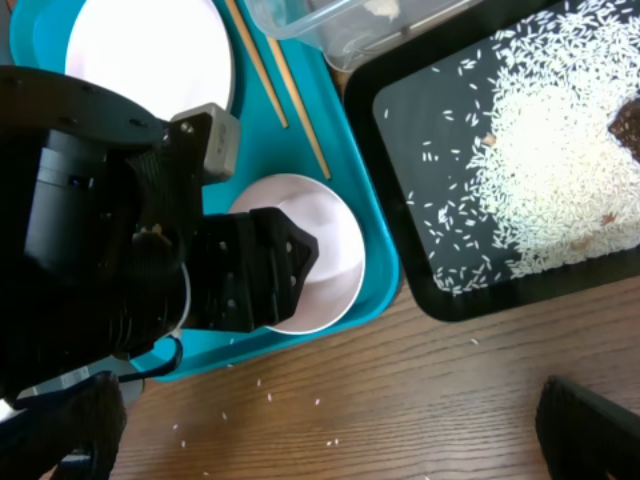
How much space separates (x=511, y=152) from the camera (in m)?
0.29

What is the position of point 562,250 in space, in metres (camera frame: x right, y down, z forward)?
(0.166, 0.007, 0.292)

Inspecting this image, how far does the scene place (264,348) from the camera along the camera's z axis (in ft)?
1.25

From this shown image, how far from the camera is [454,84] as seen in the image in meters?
0.30

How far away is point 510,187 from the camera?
0.30 meters

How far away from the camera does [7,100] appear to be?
126mm

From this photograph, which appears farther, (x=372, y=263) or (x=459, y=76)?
(x=372, y=263)

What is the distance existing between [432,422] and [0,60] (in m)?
0.53

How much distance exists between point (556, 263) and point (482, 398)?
0.384 ft

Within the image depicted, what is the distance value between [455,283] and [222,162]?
0.625 ft

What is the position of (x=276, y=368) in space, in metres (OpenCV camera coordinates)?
(-0.039, 0.118, 0.397)

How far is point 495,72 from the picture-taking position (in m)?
0.29

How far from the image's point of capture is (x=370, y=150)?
0.33m

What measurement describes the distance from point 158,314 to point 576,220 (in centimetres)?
26.6

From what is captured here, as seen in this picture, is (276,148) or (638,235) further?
(276,148)

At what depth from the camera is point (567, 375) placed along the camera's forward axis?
30.3 cm

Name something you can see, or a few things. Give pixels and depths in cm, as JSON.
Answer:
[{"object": "black tray", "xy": [402, 159], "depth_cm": 32.5}]

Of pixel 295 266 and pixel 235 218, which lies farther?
pixel 295 266
